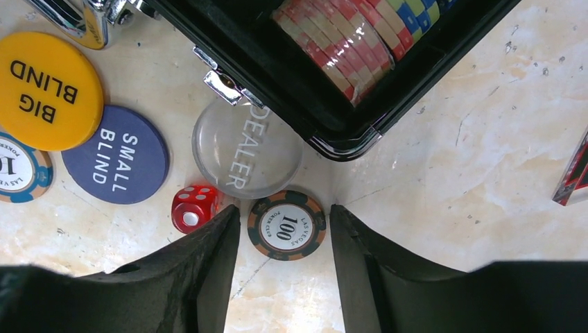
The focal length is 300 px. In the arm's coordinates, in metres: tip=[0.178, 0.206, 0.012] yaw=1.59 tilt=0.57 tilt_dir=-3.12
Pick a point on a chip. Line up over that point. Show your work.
Chip: pixel (286, 223)
Going straight down, the gripper lands at: (286, 209)
Offset right in the image ≈ 0.000 m
Offset up in the image ≈ -0.005 m
Image right, in the arm's axes = (cos(yaw), sin(yaw)) = (cos(1.59), sin(1.59)) = (-0.019, 1.000)
Image up, in the arm's axes = (-sin(yaw), cos(yaw)) = (-1.000, -0.019)
Move = offset right * image right + offset up * image up = 0.000 * (-0.019, 1.000) + (-0.005) * (-1.000, -0.019) = (0.005, 0.000) m
Target = tip + move = (0.178, 0.206) + (0.005, 0.000) = (0.183, 0.206) m
Length of the move = sqrt(0.005^2 + 0.000^2) = 0.005 m
Lined up to begin with (within 0.02 m)? 0.005 < 0.02, so yes
